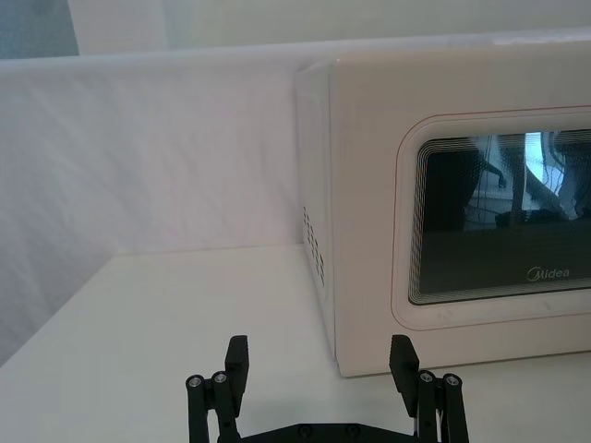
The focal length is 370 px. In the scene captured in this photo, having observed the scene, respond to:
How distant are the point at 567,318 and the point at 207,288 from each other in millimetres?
384

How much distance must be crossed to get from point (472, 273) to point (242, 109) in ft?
1.199

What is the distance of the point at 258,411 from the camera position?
0.976 feet

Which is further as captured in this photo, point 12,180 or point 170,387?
point 12,180

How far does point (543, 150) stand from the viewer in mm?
249

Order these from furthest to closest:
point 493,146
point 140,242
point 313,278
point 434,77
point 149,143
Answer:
point 140,242
point 149,143
point 313,278
point 493,146
point 434,77

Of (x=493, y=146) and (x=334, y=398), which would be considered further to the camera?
(x=334, y=398)

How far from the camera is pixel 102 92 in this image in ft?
1.615

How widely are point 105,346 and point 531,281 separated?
40.3 centimetres

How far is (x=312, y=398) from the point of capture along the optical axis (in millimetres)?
308

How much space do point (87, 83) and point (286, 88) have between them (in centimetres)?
26.8

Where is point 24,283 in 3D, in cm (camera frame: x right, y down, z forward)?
(-44.9, 10.2, 59.4)

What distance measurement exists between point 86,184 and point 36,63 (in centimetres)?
16.8

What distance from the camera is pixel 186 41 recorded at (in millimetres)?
592

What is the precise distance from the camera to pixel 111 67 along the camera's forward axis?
48.2 cm

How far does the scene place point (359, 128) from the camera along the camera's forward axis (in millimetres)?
230

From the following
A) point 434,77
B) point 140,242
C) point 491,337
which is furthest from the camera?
point 140,242

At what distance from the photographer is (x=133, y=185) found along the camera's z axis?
54.3 cm

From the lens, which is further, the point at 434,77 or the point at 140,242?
the point at 140,242

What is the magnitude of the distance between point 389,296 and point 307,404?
0.115 m

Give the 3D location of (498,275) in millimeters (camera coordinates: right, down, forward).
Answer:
(158, 43, 288)

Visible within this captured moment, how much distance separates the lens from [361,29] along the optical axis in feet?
1.936

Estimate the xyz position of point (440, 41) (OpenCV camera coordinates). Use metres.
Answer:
(0.194, -0.248, 0.498)
